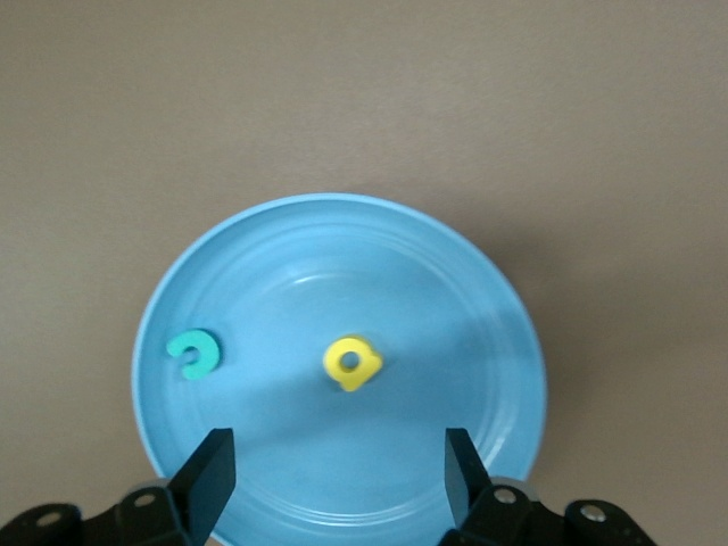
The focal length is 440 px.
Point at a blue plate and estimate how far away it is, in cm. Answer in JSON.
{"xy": [339, 466], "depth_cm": 23.3}
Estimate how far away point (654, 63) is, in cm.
20.0
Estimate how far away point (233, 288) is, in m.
0.220
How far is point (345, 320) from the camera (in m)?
0.221
